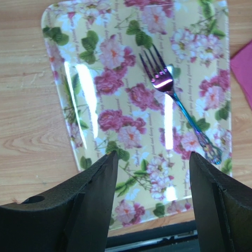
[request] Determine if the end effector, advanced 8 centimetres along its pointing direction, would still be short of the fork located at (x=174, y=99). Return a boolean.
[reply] True
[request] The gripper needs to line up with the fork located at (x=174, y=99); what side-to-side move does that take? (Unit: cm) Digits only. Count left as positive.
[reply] -2.6
